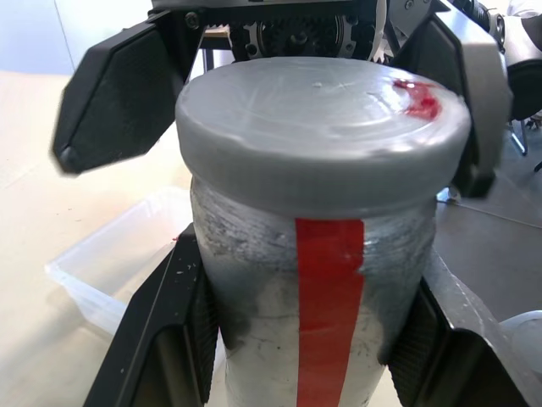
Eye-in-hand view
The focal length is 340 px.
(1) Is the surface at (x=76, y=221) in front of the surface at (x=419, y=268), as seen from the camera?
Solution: Nope
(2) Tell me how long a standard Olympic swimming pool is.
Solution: A standard Olympic swimming pool is 50 metres long.
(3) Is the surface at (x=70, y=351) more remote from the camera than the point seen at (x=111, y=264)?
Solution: Nope
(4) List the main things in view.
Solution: Lidded container, black gripper fingers, clear plastic box, pale tabletop.
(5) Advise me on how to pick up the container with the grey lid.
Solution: Grip its sides firmly, keep it upright.
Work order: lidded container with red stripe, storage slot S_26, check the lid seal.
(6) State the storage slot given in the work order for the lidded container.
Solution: The storage slot is S_26.
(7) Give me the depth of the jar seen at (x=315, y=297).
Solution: Approx. 56 millimetres
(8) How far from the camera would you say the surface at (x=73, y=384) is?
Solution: Approx. 180 millimetres
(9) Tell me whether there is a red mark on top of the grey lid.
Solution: Yes, there is a red mark on top of the lid.
